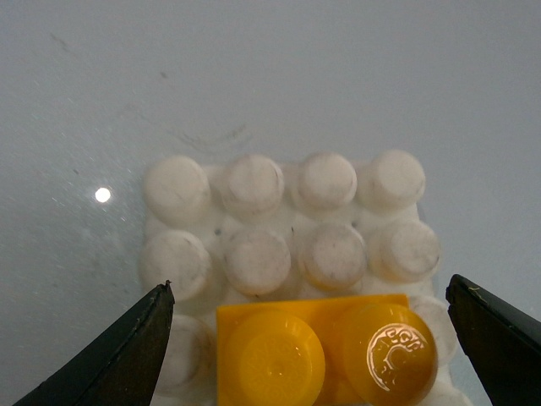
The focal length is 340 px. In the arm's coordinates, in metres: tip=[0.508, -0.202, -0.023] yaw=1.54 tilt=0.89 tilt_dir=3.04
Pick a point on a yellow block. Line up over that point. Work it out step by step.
Yellow block: pixel (325, 352)
Spot straight below the gripper: (282, 293)
Offset right in the picture: about 0.009 m
Offset up in the picture: about -0.021 m
Picture right, in the arm's axes = (cos(yaw), sin(yaw)) = (cos(1.54), sin(1.54)) = (0.031, 1.000)
Picture up, in the arm's axes = (-sin(yaw), cos(yaw)) = (-1.000, 0.031)
Move = offset right * picture right + offset up * picture up = 0.009 * (0.031, 1.000) + (-0.021) * (-1.000, 0.031) = (0.021, 0.008) m
Target = tip + move = (0.508, -0.202) + (0.021, 0.008) = (0.529, -0.194) m
Length of the move = sqrt(0.021^2 + 0.008^2) = 0.022 m
Lined up before moving (within 0.02 m)? 0.022 >= 0.02, so no
